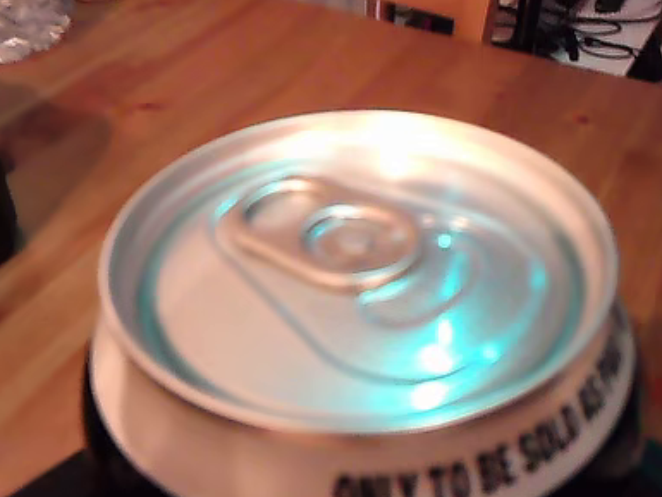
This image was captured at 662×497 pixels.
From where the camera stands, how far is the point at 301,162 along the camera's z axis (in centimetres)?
10.6

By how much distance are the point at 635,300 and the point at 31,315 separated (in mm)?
309

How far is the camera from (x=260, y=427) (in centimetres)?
6.9

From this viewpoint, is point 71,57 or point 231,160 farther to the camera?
point 71,57

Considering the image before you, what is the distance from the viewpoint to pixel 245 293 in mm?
86

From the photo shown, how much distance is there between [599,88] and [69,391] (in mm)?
413

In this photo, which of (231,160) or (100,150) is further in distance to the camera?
(100,150)

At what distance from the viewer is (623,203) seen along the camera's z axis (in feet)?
1.512

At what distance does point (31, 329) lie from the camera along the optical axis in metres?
0.389

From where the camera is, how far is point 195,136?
1.698 feet

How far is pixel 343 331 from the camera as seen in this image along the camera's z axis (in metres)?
0.081

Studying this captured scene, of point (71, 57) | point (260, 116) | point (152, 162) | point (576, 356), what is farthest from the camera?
point (71, 57)

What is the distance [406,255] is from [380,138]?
24 mm

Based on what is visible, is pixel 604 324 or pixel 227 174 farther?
pixel 227 174

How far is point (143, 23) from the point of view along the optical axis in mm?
645

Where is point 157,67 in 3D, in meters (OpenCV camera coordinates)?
(-0.131, -0.136, 0.589)

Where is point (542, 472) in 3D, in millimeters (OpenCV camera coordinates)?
(20, 21, 73)

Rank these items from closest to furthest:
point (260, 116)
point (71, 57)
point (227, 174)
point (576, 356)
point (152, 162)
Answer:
point (576, 356), point (227, 174), point (152, 162), point (260, 116), point (71, 57)

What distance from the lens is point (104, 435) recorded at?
0.272 ft

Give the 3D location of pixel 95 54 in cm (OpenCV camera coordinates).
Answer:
(-18.2, -15.0, 60.3)

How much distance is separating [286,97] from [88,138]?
0.139 meters
